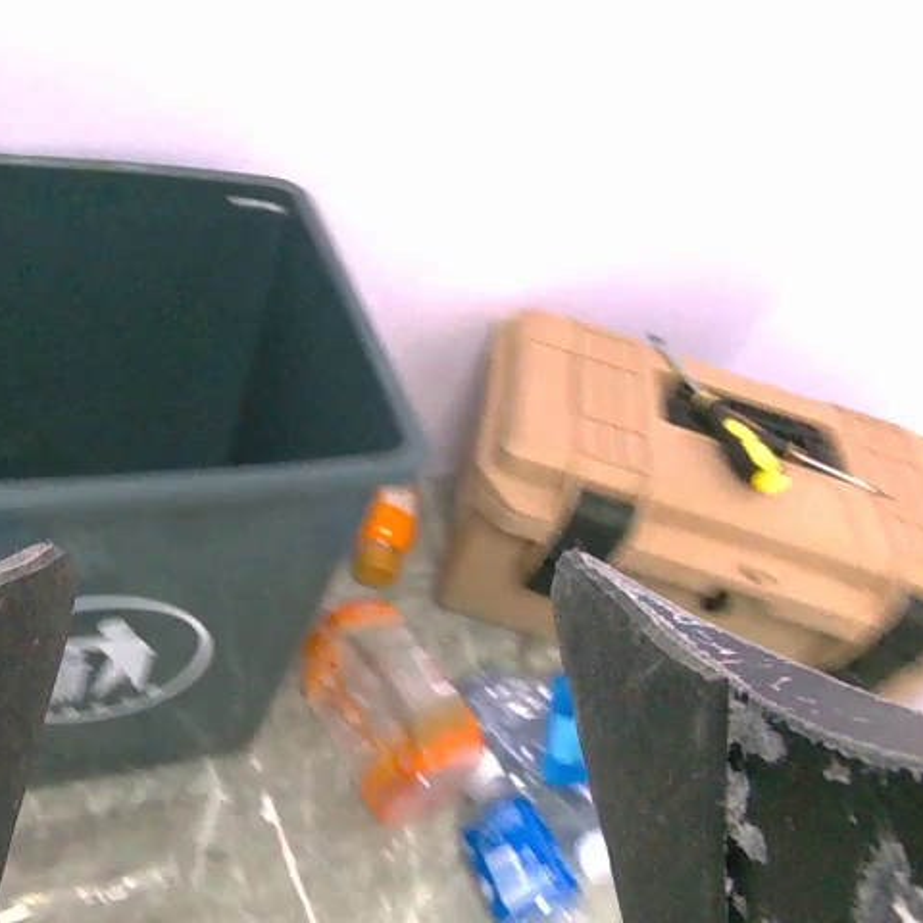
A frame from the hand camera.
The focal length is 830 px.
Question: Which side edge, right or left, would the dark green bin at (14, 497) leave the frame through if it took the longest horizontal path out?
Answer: right

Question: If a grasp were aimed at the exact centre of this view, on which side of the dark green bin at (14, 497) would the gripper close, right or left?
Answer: right

